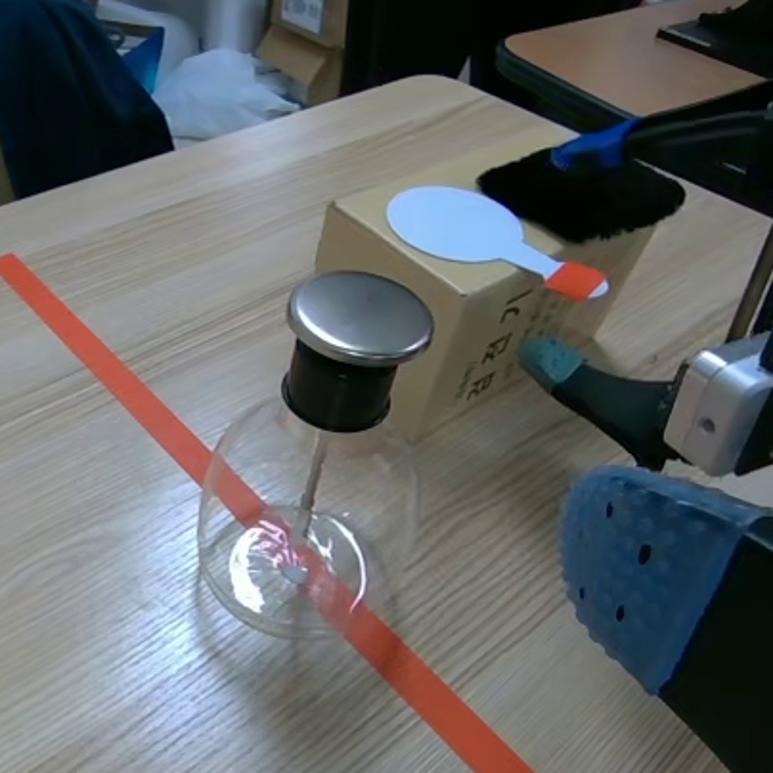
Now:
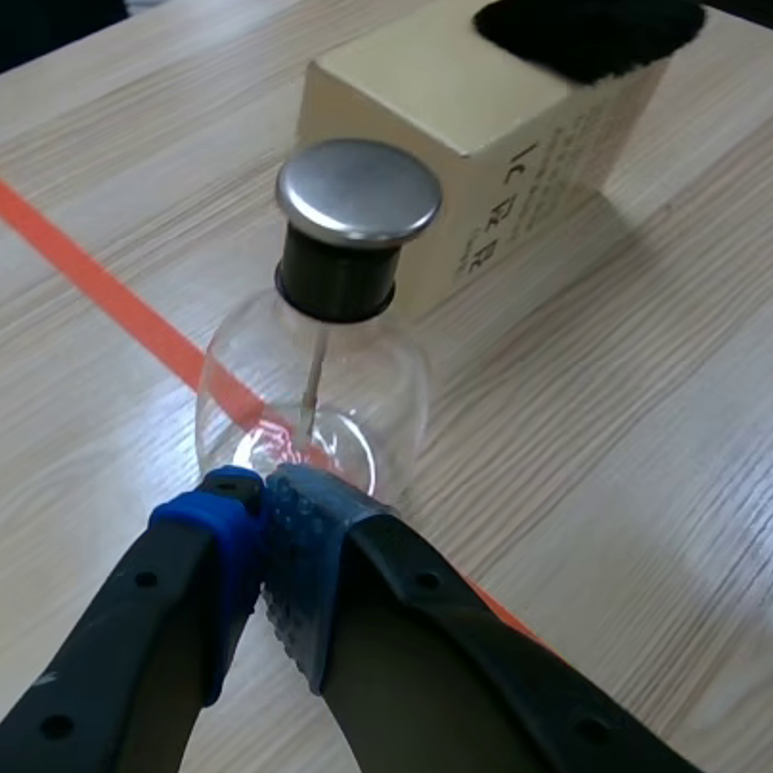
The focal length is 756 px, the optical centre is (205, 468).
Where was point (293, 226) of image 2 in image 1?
[301, 341]
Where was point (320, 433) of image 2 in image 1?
[316, 536]
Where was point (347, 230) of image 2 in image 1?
[348, 348]
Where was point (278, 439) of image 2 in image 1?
[275, 538]
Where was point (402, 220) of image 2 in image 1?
[398, 344]
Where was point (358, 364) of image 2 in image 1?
[356, 475]
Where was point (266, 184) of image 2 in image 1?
[284, 305]
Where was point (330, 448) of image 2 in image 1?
[324, 551]
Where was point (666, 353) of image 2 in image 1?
hidden
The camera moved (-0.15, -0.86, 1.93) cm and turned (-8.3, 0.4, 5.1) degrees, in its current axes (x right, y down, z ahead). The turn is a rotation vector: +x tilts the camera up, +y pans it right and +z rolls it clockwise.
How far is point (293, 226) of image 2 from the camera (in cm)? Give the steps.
Match in image 1: (301, 341)
Lens distortion: small
Without the rotation = (301, 341) rotated by (8.3, -0.4, -5.1) degrees = (282, 217)
Shift in x = 282 - 293 = -11 px
Pixels from centre = 282 - 205 = 77 px
Depth = (focal length × move right - pixels from centre × move ahead) / shift = (756 × (-0.15) - 77 × 1.93) / (-11) = (-113.4 - 148.61) / (-11) = -262.01 / (-11) = 23.8 cm
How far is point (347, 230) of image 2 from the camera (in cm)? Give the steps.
Match in image 1: (348, 348)
Lens distortion: small
Without the rotation = (348, 348) rotated by (8.3, -0.4, -5.1) degrees = (331, 220)
Shift in x = 331 - 347 = -16 px
Pixels from centre = 331 - 205 = 126 px
Depth = (focal length × move right - pixels from centre × move ahead) / shift = (756 × (-0.15) - 126 × 1.93) / (-16) = (-113.4 - 243.18) / (-16) = -356.58 / (-16) = 22.3 cm
